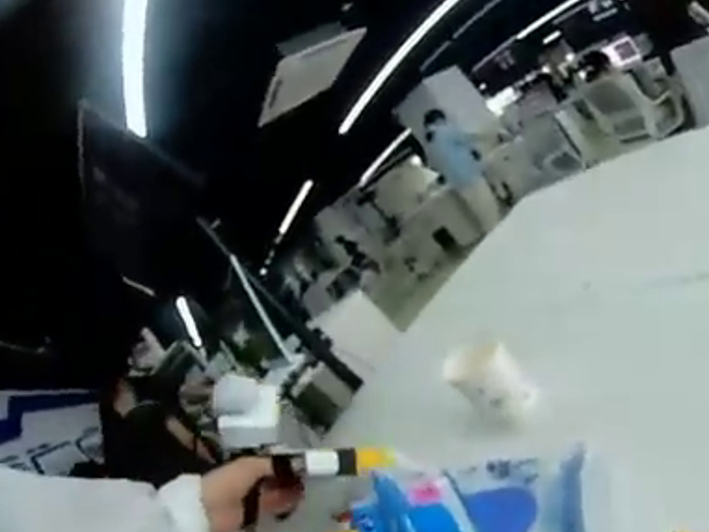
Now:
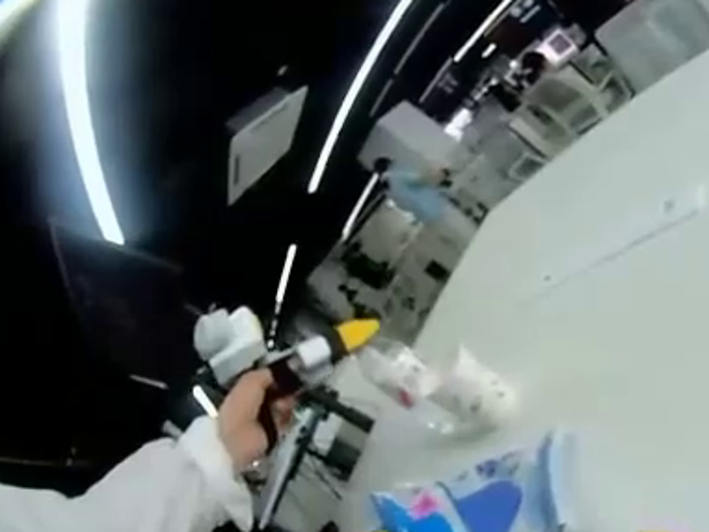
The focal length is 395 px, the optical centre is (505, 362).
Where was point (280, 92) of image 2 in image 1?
[338, 27]
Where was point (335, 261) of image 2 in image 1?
[346, 205]
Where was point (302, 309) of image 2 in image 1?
[302, 245]
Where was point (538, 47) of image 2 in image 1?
[604, 48]
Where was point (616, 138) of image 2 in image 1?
[677, 164]
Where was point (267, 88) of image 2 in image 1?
[326, 20]
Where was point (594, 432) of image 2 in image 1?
[625, 460]
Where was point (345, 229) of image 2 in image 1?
[363, 177]
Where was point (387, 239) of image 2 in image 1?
[403, 195]
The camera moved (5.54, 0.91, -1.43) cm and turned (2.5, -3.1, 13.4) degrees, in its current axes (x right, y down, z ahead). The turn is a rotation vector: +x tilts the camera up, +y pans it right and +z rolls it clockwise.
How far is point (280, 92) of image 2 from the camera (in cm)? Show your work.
Match in image 1: (338, 27)
Lens distortion: too large to triangulate
Estimated depth: about 239.0 cm
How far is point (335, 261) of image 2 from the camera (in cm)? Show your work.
Match in image 1: (346, 205)
Lens distortion: too large to triangulate
Estimated depth: about 476.4 cm
